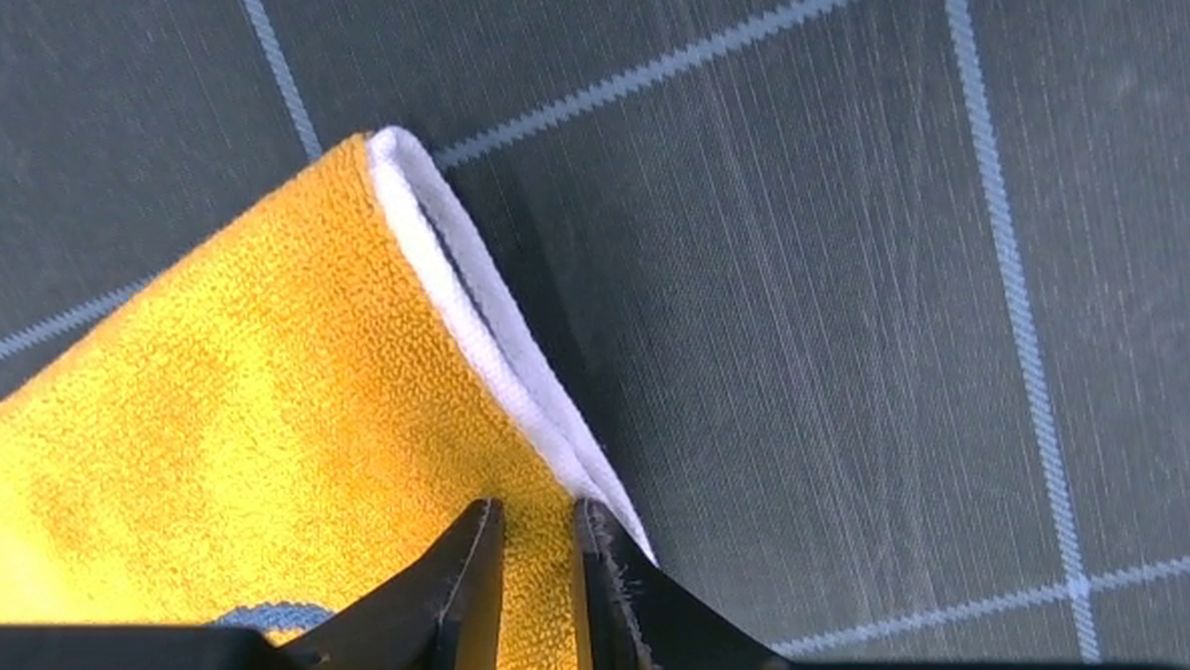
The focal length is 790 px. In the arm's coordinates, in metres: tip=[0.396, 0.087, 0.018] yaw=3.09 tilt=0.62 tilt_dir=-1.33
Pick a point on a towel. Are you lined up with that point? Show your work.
Towel: at (272, 429)
Spot straight below the gripper: (535, 524)
Error right in the image ≈ -0.051 m
Error up in the image ≈ 0.016 m
Image right, in the arm's axes = (cos(yaw), sin(yaw)) = (cos(3.09), sin(3.09)) = (-0.999, 0.052)
Image up, in the arm's axes = (-sin(yaw), cos(yaw)) = (-0.052, -0.999)
Move = error right × image right + error up × image up = -0.051 × (-0.999, 0.052) + 0.016 × (-0.052, -0.999) = (0.050, -0.019) m
Goal = tip + move = (0.396, 0.087) + (0.050, -0.019) = (0.446, 0.068) m
Distance to move = √(0.050² + (-0.019)²) = 0.053 m
Lined up (within 0.02 m)? 0.053 ≥ 0.02, so no
